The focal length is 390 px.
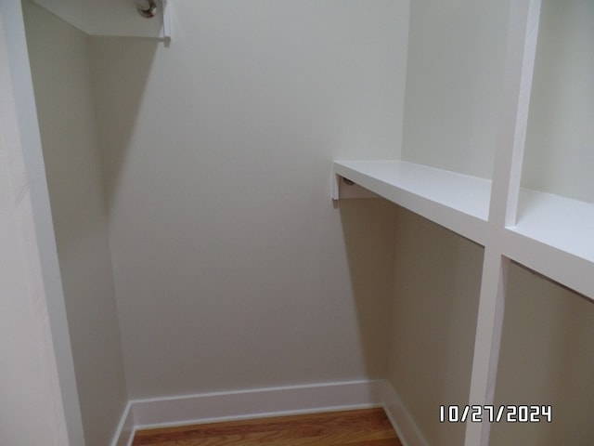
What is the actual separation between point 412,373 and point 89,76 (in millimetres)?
1421

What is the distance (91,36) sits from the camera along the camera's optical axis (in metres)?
1.16

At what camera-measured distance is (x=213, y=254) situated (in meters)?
1.38

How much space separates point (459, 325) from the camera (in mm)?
1038

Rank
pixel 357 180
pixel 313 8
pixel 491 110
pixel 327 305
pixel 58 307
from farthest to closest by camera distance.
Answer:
1. pixel 327 305
2. pixel 313 8
3. pixel 357 180
4. pixel 491 110
5. pixel 58 307

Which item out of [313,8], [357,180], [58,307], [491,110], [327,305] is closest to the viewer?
[58,307]

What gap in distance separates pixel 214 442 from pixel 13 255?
3.68ft

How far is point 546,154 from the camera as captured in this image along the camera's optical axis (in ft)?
2.32

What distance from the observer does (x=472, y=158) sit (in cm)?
94

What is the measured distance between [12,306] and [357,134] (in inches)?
42.8

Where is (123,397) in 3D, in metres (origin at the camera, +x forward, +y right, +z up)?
(1.39, -0.62, -0.62)

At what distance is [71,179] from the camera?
1.01 meters

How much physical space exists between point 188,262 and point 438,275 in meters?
0.83

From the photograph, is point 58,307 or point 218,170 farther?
point 218,170

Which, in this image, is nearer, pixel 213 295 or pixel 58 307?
pixel 58 307

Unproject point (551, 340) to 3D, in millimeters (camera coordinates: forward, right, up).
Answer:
(708, 464, -214)

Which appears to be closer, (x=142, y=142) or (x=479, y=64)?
(x=479, y=64)

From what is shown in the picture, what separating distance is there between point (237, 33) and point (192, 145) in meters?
0.38

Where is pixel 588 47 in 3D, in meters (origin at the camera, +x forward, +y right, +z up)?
(0.62, 0.46, 0.28)

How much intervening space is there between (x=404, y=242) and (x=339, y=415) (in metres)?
0.74

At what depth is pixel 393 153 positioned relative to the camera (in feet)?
4.54

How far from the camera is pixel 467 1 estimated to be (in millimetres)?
948

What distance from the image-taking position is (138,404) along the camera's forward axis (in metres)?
1.44
